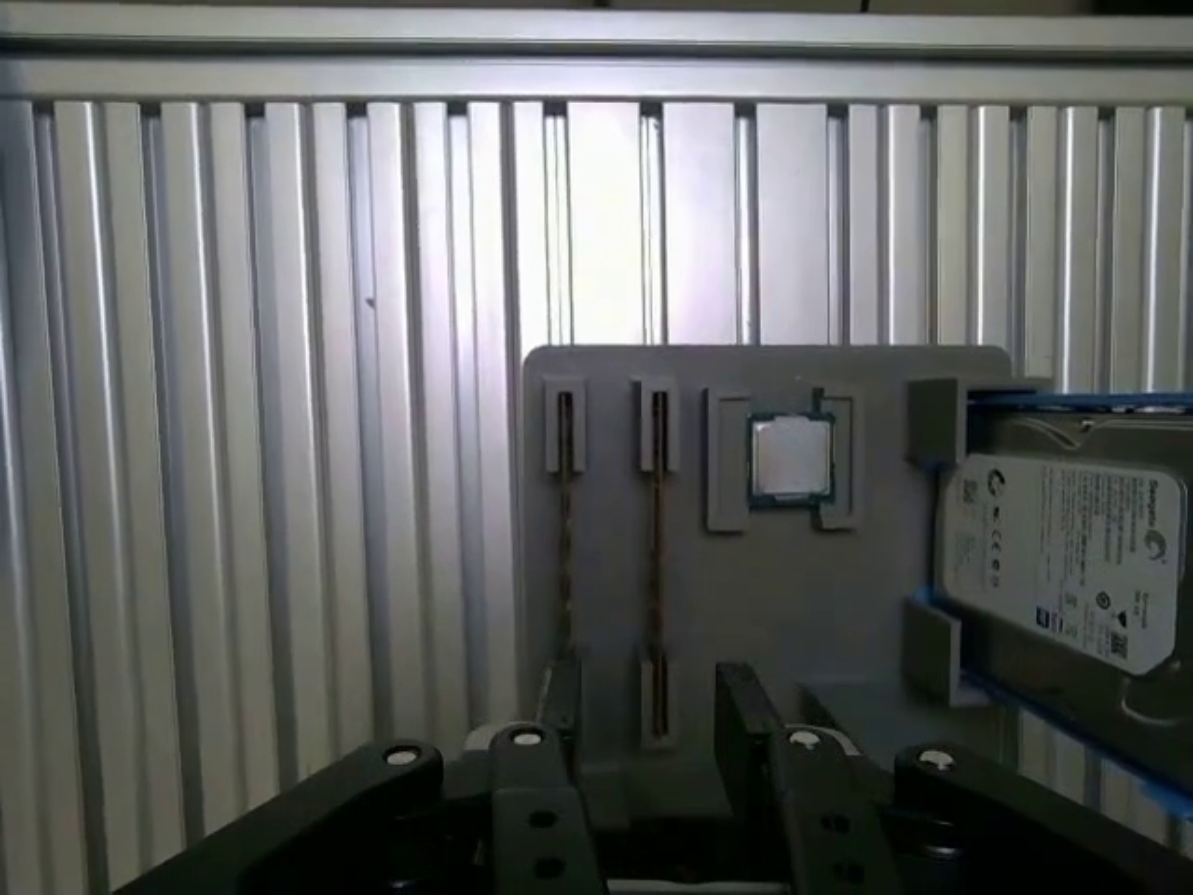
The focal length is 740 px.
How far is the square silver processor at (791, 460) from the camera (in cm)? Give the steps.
Actual size ≈ 3.4 cm
Edge pixels: (791, 416), (791, 500)
Size in the image = 500 - 416 = 84 px
Distance from the camera = focal length · actual size / size in the image = 740 · 3.4 / 84 = 30.0 cm
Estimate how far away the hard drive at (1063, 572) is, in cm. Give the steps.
Actual size ≈ 10.5 cm
Edge pixels: (1063, 399), (1063, 726)
Size in the image = 726 - 399 = 327 px
Distance from the camera = focal length · actual size / size in the image = 740 · 10.5 / 327 = 23.8 cm
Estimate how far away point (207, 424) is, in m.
0.296
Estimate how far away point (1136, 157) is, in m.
0.314
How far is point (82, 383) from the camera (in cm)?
29.2
